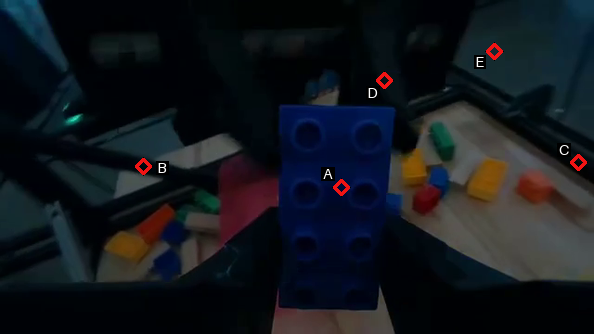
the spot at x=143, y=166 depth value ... 47.3 centimeters
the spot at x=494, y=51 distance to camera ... 221.5 centimeters
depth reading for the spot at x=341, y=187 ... 8.9 centimeters
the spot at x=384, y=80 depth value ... 9.8 centimeters
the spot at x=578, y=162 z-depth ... 41.7 centimeters
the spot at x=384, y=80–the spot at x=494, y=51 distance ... 267.6 centimeters
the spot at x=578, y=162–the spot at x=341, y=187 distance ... 49.8 centimeters
